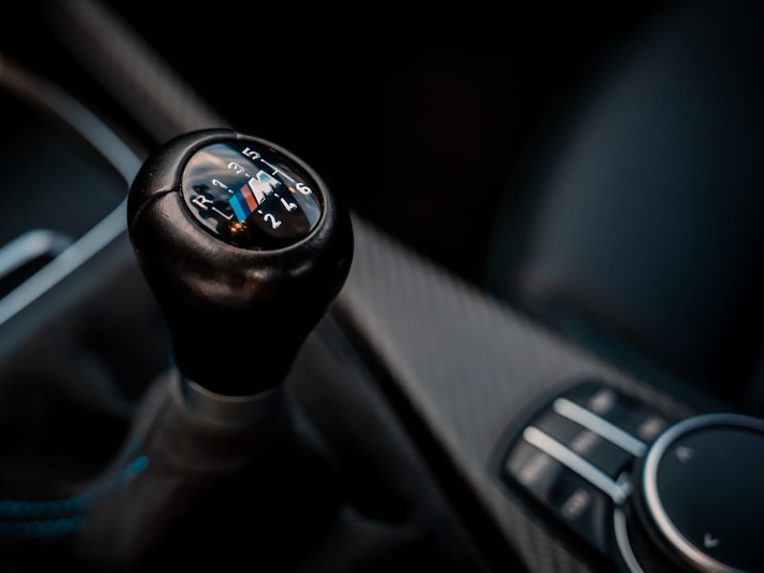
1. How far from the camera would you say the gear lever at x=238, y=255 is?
312 mm
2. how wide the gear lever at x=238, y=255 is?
47 mm
